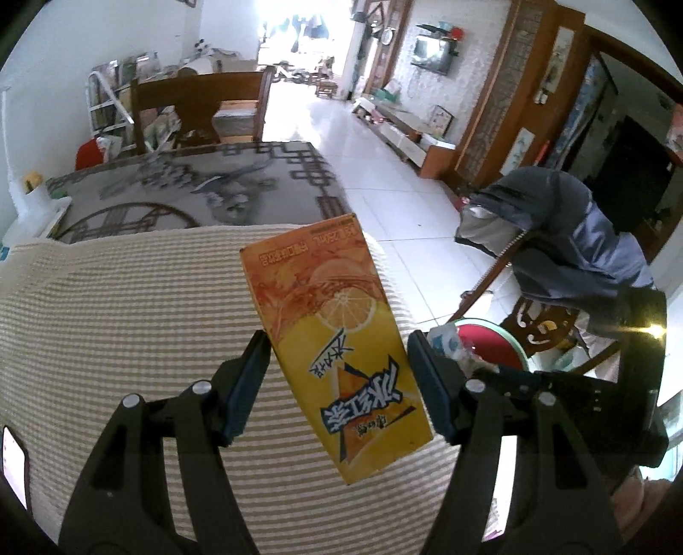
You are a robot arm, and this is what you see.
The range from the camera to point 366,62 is 3.49 m.
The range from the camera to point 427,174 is 2.42 m.
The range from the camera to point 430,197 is 2.18 m.
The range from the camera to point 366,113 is 3.20 m.
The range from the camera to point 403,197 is 2.07 m.
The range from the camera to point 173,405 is 0.06 m.
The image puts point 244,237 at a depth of 0.38 m.
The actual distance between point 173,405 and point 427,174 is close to 2.71 m.
